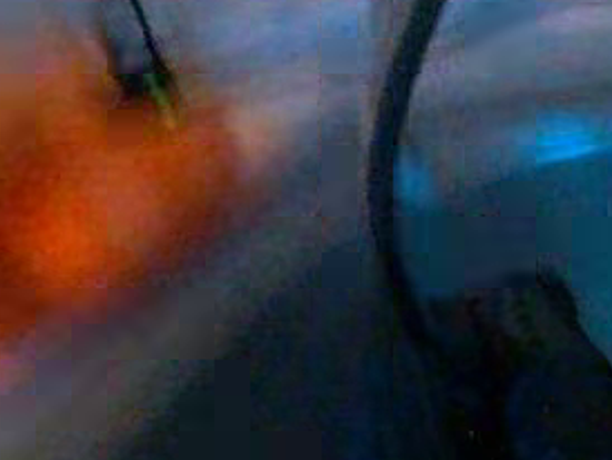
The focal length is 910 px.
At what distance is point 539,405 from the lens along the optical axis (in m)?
0.07

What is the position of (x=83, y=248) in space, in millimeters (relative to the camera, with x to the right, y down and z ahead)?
(-80, 7, 334)

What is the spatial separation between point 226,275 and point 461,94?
12.9 cm

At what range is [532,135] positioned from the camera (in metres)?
0.32

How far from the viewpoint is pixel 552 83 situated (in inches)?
13.36

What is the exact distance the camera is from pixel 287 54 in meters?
0.45

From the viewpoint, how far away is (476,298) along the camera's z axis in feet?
0.29

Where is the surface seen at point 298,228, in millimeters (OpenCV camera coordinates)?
(-2, 0, 316)

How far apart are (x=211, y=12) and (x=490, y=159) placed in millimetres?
209

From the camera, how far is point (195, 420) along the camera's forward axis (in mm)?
283

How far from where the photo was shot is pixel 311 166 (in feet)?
1.15

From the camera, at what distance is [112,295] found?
1.007 feet

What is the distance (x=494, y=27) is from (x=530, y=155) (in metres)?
0.10

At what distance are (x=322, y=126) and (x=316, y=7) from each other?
0.09 m

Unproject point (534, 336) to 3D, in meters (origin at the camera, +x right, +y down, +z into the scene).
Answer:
(0.021, 0.010, 0.079)

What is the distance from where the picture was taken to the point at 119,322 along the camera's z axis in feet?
0.96
